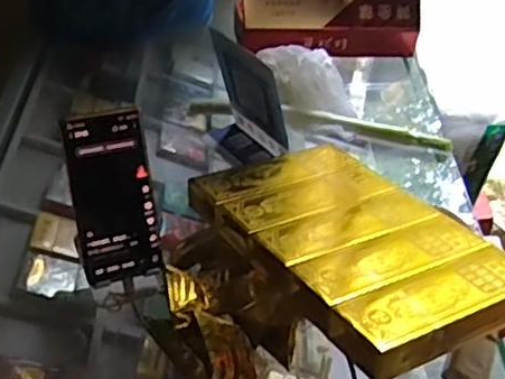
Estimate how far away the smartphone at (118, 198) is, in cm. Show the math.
Edges: (97, 114), (125, 280)
Actual span parallel to the image plane ≈ 15.9 cm
Span in pixels = √((125 − 97)² + (280 − 114)²) = 168 px
Focal length ≈ 700 px
Distance from the camera = focal length × actual span / span in pixels = 700 × 15.9 / 168 = 66.2 cm
